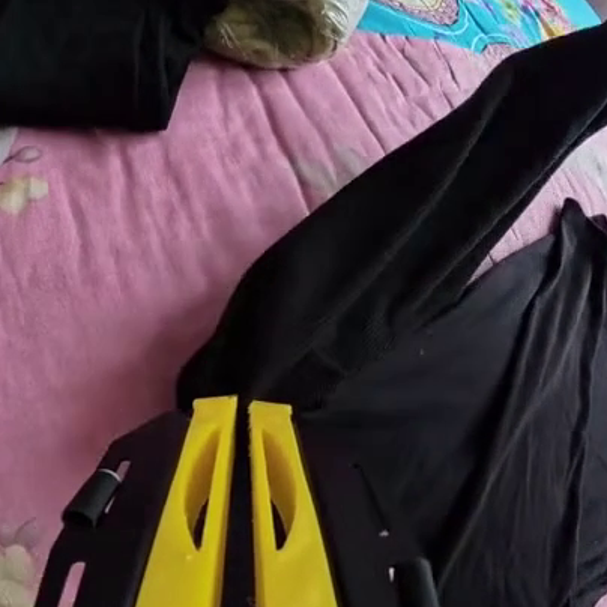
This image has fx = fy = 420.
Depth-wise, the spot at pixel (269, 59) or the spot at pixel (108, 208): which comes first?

The spot at pixel (108, 208)

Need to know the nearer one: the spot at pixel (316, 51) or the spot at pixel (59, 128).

The spot at pixel (59, 128)

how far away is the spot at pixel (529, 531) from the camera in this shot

354 millimetres

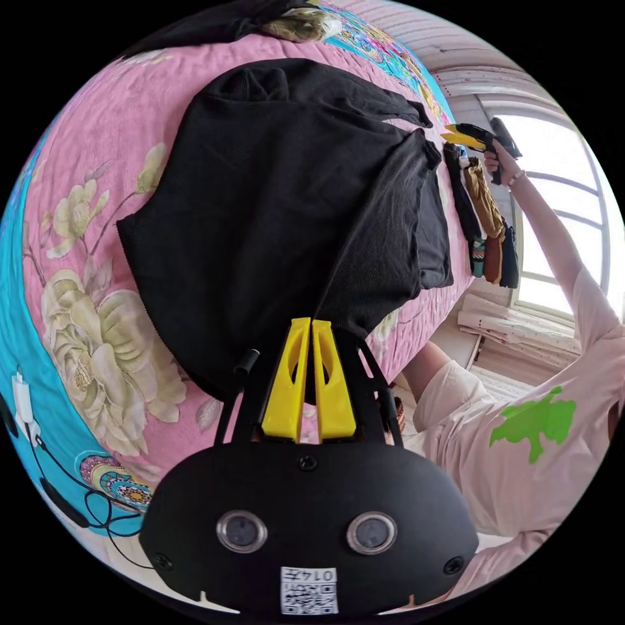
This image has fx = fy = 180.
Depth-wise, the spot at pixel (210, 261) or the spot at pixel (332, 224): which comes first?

The spot at pixel (210, 261)

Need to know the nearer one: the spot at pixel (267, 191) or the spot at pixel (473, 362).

The spot at pixel (267, 191)

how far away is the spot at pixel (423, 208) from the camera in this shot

403 millimetres

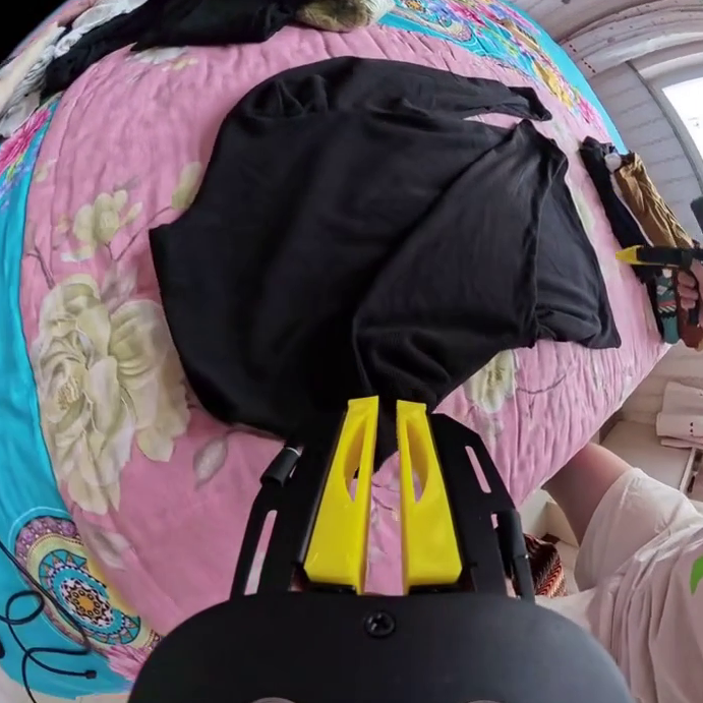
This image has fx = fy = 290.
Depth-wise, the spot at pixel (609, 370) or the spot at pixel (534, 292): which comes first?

The spot at pixel (534, 292)

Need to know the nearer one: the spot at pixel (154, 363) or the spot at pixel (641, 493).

The spot at pixel (154, 363)

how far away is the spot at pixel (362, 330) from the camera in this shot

273 millimetres

